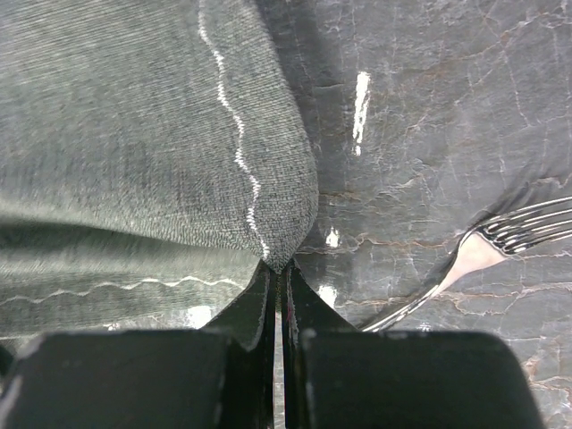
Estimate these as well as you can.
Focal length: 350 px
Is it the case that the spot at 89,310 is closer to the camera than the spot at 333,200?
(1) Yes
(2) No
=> 2
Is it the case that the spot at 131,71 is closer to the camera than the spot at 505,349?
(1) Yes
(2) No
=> 2
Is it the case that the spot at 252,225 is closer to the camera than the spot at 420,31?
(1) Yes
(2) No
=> 2
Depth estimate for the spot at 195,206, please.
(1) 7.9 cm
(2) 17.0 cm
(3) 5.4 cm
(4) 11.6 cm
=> 2
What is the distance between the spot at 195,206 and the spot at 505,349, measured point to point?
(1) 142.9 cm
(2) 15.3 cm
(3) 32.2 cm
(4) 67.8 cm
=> 2
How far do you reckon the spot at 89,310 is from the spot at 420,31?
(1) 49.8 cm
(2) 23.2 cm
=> 2
